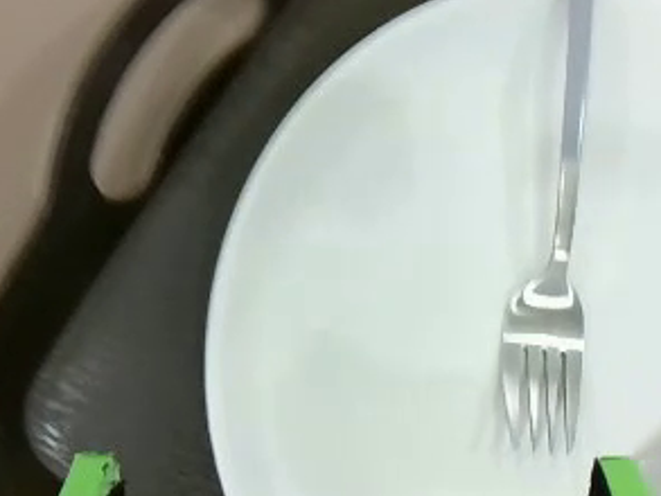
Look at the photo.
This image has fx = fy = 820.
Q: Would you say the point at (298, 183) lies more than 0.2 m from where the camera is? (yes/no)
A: Yes.
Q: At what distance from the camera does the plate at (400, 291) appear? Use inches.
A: 10.0 in.
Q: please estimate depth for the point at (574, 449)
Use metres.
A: 0.257 m.
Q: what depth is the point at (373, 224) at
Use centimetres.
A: 25.2 cm.
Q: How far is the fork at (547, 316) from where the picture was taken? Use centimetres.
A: 26.2 cm.
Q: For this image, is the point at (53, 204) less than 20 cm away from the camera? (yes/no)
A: No.
